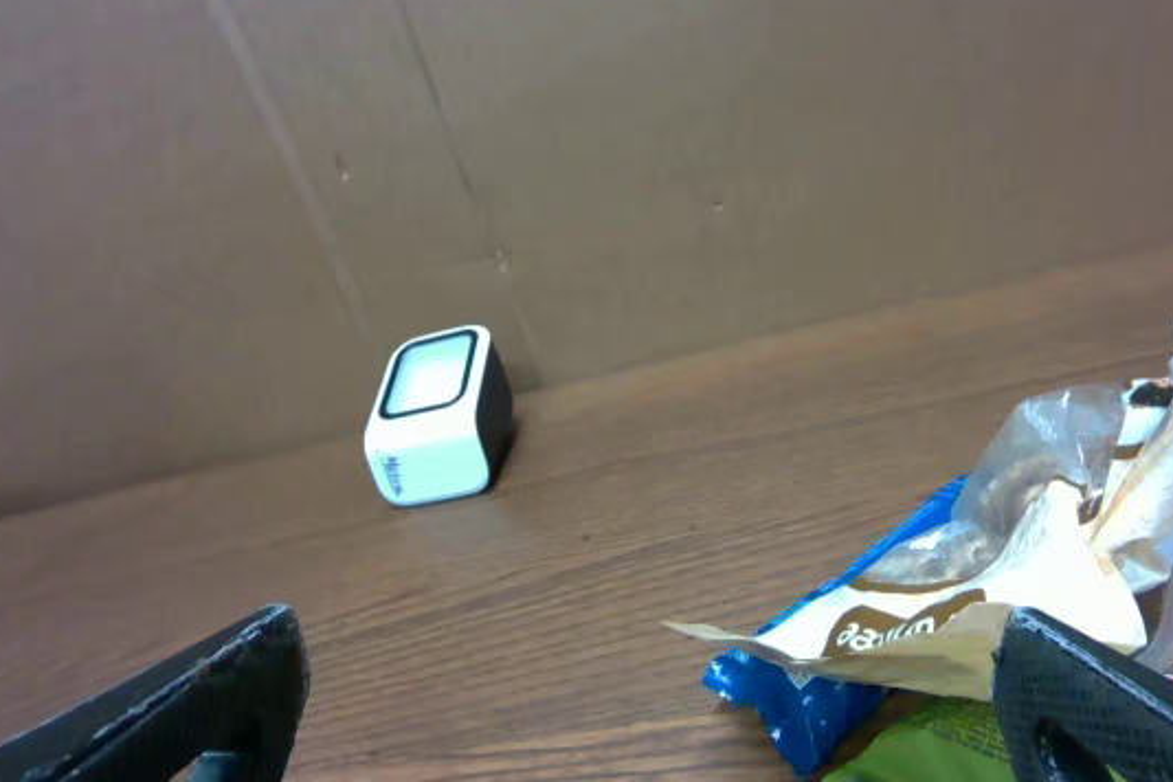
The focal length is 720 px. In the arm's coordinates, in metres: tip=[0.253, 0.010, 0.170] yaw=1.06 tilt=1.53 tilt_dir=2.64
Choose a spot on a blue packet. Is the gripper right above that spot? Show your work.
Blue packet: at (800, 710)
Going straight down, the gripper lands: below the picture
Error right in the picture ≈ 0.014 m
Error up in the picture ≈ 0.102 m
Picture right, in the arm's axes = (cos(yaw), sin(yaw)) = (cos(1.06), sin(1.06)) = (0.489, 0.872)
Picture up, in the arm's axes = (-sin(yaw), cos(yaw)) = (-0.872, 0.489)
Move = error right × picture right + error up × picture up = 0.014 × (0.489, 0.872) + 0.102 × (-0.872, 0.489) = (-0.082, 0.062) m
Goal = tip + move = (0.253, 0.010) + (-0.082, 0.062) = (0.171, 0.072) m
Length of the move = √((-0.082)² + 0.062²) = 0.103 m
Lined up (within 0.02 m)? 0.103 ≥ 0.02, so no
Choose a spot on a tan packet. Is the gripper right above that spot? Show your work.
Tan packet: at (1004, 567)
Going straight down, the gripper lands: below the picture
Error right in the picture ≈ 0.080 m
Error up in the picture ≈ 0.088 m
Picture right, in the arm's axes = (cos(yaw), sin(yaw)) = (cos(1.06), sin(1.06)) = (0.489, 0.872)
Picture up, in the arm's axes = (-sin(yaw), cos(yaw)) = (-0.872, 0.489)
Move = error right × picture right + error up × picture up = 0.080 × (0.489, 0.872) + 0.088 × (-0.872, 0.489) = (-0.038, 0.113) m
Goal = tip + move = (0.253, 0.010) + (-0.038, 0.113) = (0.215, 0.123) m
Length of the move = √((-0.038)² + 0.113²) = 0.119 m
Lined up (within 0.02 m)? 0.119 ≥ 0.02, so no
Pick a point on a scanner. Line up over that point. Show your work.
Scanner: at (438, 414)
Going straight down, the gripper lands: below the picture
Error right in the picture ≈ -0.194 m
Error up in the picture ≈ 0.377 m
Picture right, in the arm's axes = (cos(yaw), sin(yaw)) = (cos(1.06), sin(1.06)) = (0.489, 0.872)
Picture up, in the arm's axes = (-sin(yaw), cos(yaw)) = (-0.872, 0.489)
Move = error right × picture right + error up × picture up = -0.194 × (0.489, 0.872) + 0.377 × (-0.872, 0.489) = (-0.424, 0.015) m
Goal = tip + move = (0.253, 0.010) + (-0.424, 0.015) = (-0.171, 0.025) m
Length of the move = √((-0.424)² + 0.015²) = 0.424 m
Lined up already (within 0.02 m)? 0.424 ≥ 0.02, so no
